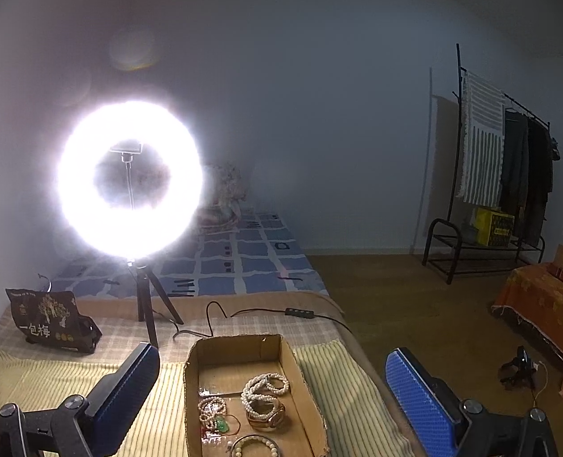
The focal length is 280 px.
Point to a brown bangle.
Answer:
(271, 421)

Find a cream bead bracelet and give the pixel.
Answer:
(255,454)

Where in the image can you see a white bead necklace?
(264,390)

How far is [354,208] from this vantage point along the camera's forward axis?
1937 millimetres

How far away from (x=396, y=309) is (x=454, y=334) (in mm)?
342

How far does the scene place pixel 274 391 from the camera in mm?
393

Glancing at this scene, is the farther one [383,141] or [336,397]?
[383,141]

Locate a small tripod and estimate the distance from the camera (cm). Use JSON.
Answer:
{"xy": [130, 178], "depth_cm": 43.9}

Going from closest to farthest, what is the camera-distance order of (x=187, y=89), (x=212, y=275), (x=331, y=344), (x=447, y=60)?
(x=331, y=344) → (x=212, y=275) → (x=187, y=89) → (x=447, y=60)

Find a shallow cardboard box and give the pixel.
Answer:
(308, 387)

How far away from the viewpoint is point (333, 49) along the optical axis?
1579mm

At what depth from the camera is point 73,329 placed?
0.412 m

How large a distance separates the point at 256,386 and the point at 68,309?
40.3 cm

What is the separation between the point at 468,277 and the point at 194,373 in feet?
6.549

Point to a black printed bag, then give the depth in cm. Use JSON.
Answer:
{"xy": [49, 320], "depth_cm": 40.7}

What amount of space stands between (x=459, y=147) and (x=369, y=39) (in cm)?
98.4

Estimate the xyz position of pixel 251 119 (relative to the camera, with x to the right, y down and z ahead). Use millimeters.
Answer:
(-185, -701, 1652)

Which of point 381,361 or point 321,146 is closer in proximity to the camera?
point 381,361

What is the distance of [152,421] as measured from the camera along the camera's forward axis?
1.027 feet

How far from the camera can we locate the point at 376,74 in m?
1.667

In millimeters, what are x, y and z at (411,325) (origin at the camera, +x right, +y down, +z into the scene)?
(633, 446, 1154)

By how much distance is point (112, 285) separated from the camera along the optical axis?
745 mm

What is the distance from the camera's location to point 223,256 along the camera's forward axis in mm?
1039
